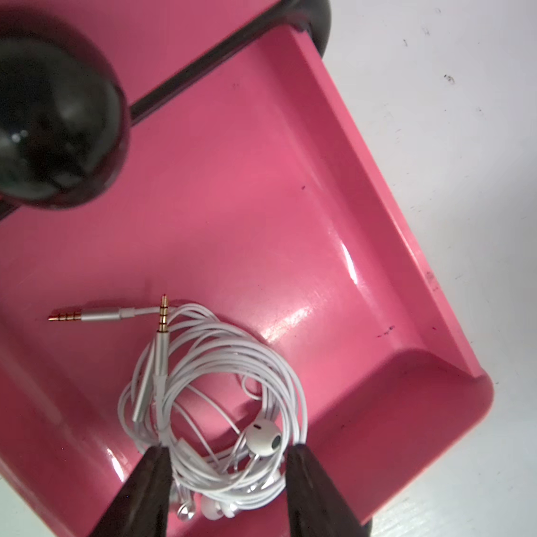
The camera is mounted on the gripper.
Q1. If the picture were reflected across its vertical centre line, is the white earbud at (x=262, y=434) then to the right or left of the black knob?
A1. Left.

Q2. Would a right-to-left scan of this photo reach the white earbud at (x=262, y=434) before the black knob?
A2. Yes.

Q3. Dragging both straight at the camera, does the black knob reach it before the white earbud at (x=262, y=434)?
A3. Yes.

